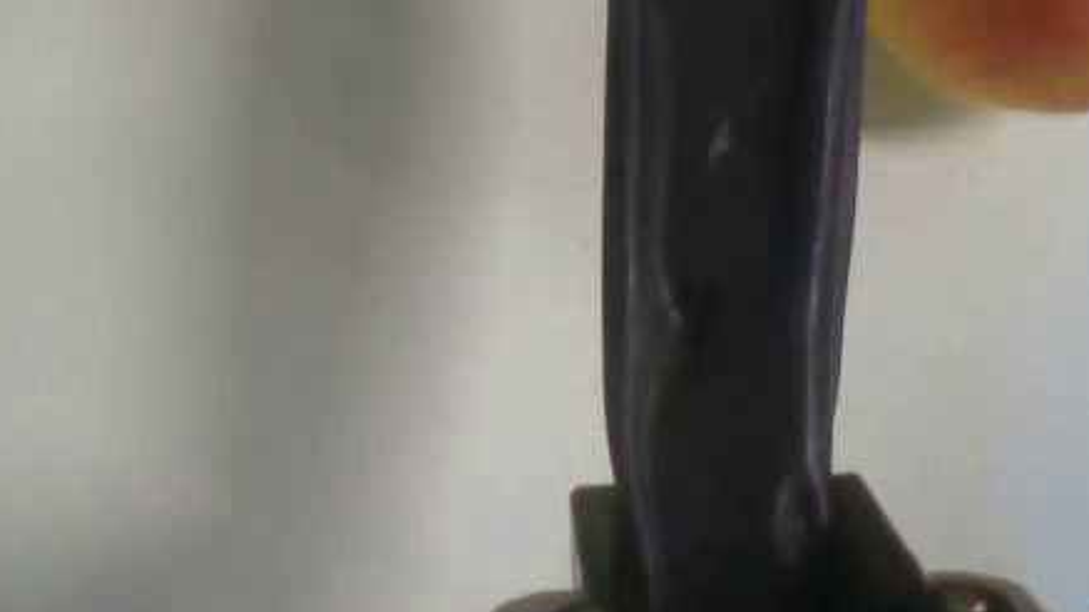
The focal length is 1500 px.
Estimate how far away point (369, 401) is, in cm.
29.5
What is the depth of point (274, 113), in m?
0.292
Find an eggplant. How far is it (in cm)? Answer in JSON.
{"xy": [737, 267], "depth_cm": 16.6}
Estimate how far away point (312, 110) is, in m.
0.294
